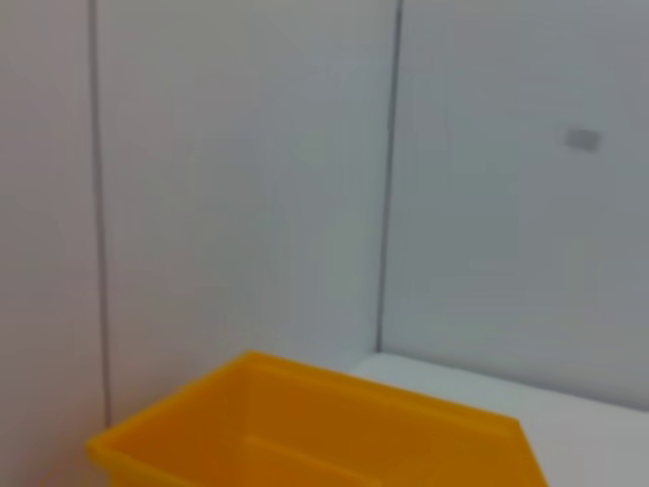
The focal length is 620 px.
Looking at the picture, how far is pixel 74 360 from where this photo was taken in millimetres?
358

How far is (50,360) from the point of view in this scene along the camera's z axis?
34.4cm

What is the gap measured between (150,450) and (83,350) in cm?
7.1

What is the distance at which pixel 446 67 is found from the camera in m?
0.641

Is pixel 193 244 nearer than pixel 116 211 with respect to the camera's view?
No

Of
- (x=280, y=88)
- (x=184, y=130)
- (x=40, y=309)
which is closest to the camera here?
(x=40, y=309)

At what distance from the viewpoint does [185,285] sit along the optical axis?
42.9cm

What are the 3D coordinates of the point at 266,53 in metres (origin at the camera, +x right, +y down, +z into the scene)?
(-0.039, -0.147, 0.471)

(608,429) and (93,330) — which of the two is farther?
(608,429)

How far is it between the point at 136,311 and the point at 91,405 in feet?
0.199

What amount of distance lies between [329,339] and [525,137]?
0.281 metres

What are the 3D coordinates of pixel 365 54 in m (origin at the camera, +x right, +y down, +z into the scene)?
(0.047, -0.189, 0.611)

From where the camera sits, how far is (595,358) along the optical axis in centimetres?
62.1

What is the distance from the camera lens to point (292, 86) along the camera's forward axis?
0.508 m

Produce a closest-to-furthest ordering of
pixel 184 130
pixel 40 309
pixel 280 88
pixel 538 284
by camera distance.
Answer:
pixel 40 309, pixel 184 130, pixel 280 88, pixel 538 284

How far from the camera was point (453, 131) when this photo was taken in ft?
2.131

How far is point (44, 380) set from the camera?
342 millimetres

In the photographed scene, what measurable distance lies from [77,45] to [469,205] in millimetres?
439

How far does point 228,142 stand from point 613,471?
0.396 meters

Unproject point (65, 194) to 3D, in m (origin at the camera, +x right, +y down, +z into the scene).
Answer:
(-0.137, -0.028, 0.338)

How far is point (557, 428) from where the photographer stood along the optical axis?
562 mm

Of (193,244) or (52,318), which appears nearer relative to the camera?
(52,318)

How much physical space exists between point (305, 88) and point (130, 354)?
0.264 m
